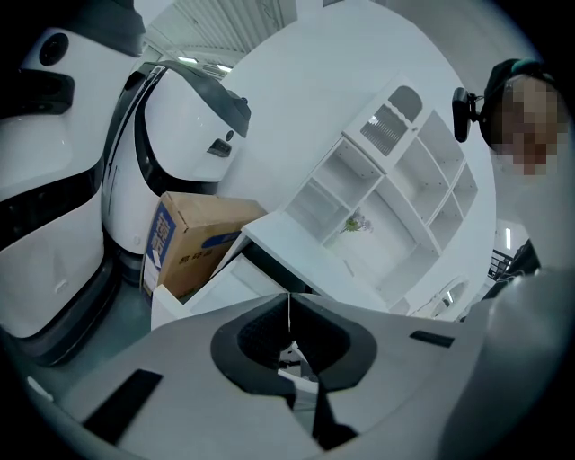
Query: distance the spot at 239,252 and the spot at 251,234
In cm, please. Leave out the unit.
Result: 19.5
Query: Find any box and give the pixel.
Result: 194,242
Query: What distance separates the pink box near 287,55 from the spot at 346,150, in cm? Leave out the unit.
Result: Not visible.
Query: How far off is the spot at 382,146 from whoever took this picture, in cm? Leave out the unit.
Result: 53.3
